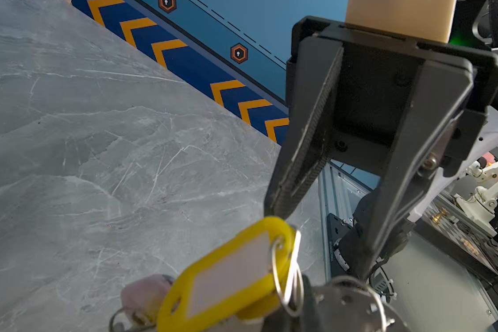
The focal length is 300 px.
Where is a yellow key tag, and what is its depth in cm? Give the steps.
Position in the image: (228, 283)
Endpoints: (208, 254), (251, 318)
Size in pixels = √((251 - 208)² + (318 - 254)²) = 77 px
True size ≈ 2.3 cm
Distance from the camera = focal length · true size / size in pixels = 300 · 2.3 / 77 = 9.0 cm
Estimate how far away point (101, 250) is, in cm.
30.4
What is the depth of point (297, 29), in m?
0.160
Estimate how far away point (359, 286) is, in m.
0.105
